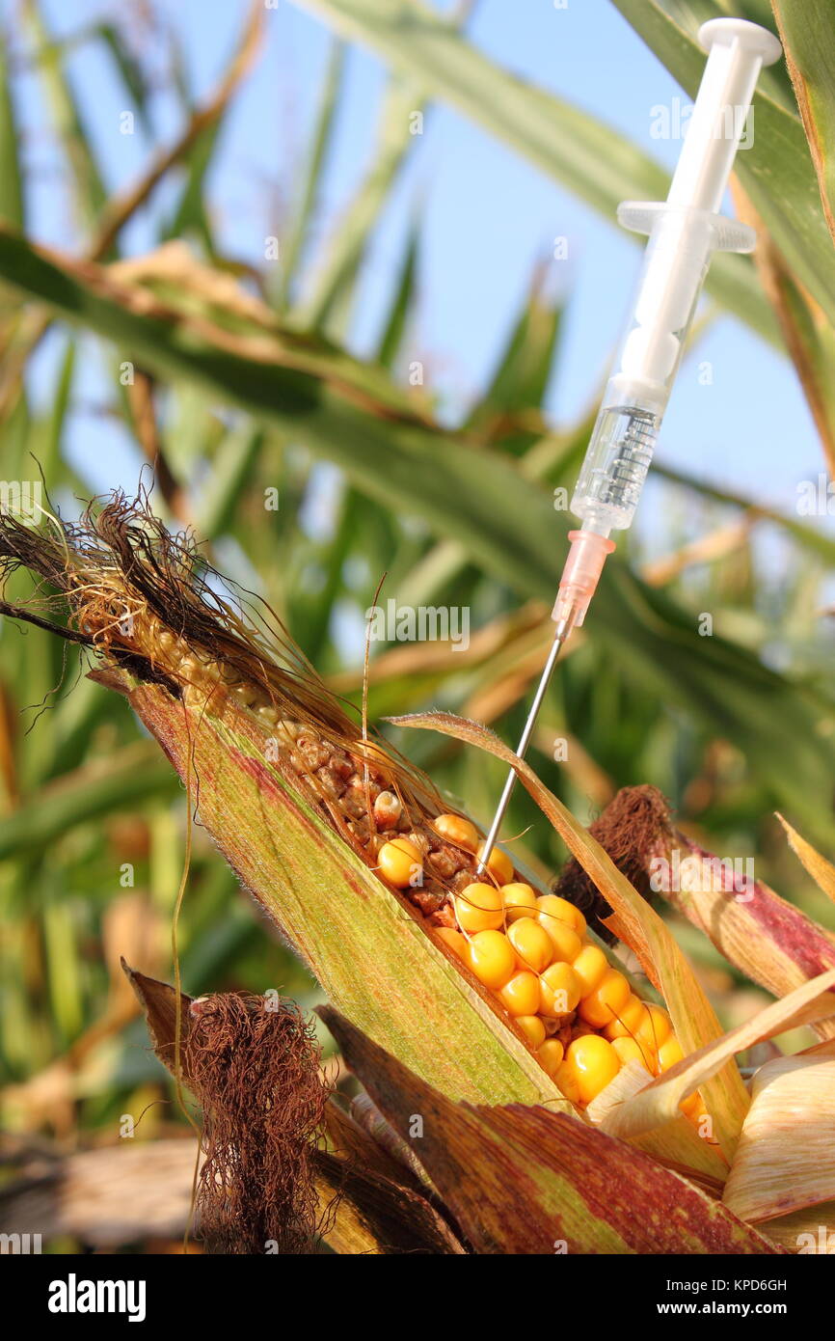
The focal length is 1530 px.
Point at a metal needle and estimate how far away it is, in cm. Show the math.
Pixel: (525, 740)
Opposite edges: (478, 874), (567, 619)
Size in the image = √((567 − 478)² + (874 − 619)²) = 270 px
Actual size ≈ 4.1 cm
Depth = focal length × actual size ÷ size in the image = 1530 × 4.1 ÷ 270 = 23.2 cm
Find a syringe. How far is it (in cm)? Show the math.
Pixel: (653, 327)
Opposite edges: (485, 863), (746, 26)
Size in the image = √((746 − 485)² + (863 − 26)²) = 877 px
Actual size ≈ 14.0 cm
Depth = focal length × actual size ÷ size in the image = 1530 × 14.0 ÷ 877 = 24.4 cm
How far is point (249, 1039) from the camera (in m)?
0.210
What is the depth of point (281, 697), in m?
0.220
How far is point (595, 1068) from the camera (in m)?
0.215
